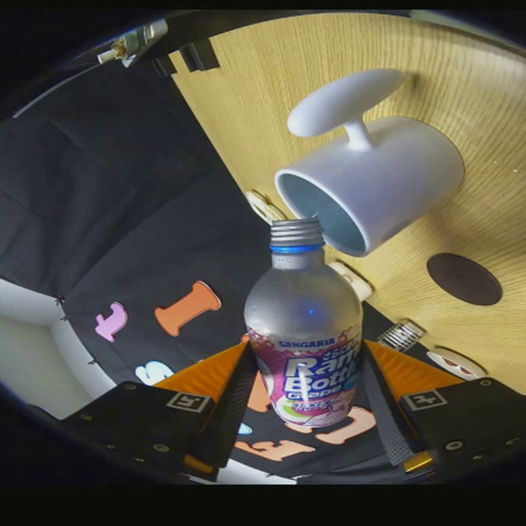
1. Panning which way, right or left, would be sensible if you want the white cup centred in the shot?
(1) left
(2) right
2
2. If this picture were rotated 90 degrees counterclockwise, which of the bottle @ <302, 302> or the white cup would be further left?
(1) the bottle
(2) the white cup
2
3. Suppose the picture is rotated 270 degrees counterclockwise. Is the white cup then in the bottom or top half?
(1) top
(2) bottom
2
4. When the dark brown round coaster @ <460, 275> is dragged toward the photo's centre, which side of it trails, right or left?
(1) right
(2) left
1
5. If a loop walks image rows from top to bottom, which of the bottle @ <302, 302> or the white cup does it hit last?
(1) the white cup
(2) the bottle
2
